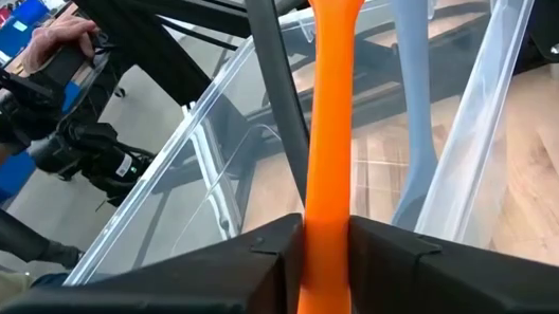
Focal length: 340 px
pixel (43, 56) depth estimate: 21 in
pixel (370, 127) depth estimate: 14 in
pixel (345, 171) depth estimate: 4 in
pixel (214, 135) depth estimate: 10 in
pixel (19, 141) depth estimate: 17 in
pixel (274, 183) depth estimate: 15 in
